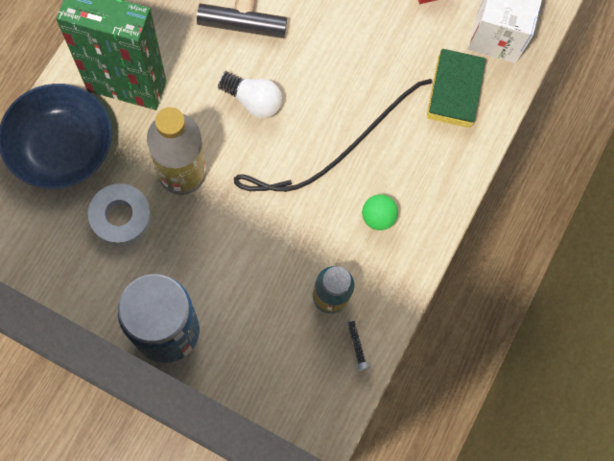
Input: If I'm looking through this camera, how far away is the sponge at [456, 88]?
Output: 113 centimetres
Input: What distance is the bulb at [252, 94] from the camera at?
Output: 109 centimetres
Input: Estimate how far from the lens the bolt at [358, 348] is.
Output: 105 centimetres
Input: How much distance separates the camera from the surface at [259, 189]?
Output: 110 centimetres
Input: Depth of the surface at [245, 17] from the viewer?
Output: 114 centimetres
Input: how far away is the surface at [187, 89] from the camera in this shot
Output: 114 centimetres
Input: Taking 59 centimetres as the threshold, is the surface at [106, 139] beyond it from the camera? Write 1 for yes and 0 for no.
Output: 1
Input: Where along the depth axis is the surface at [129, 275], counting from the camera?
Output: 107 centimetres
